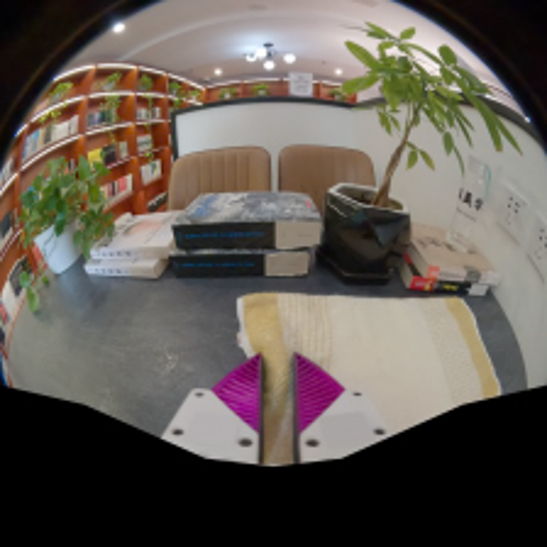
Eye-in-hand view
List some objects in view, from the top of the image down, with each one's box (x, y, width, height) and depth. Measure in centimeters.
brown leather chair: [278, 144, 98, 68]; 74.6 cm
brown leather chair: [168, 147, 103, 63]; 71.5 cm
black plant pot: [317, 183, 93, 100]; 25.1 cm
thick black book: [173, 193, 149, 56]; 26.9 cm
white book: [90, 212, 91, 47]; 33.3 cm
thick black book: [168, 249, 145, 29]; 29.6 cm
white book: [85, 259, 83, 19]; 31.2 cm

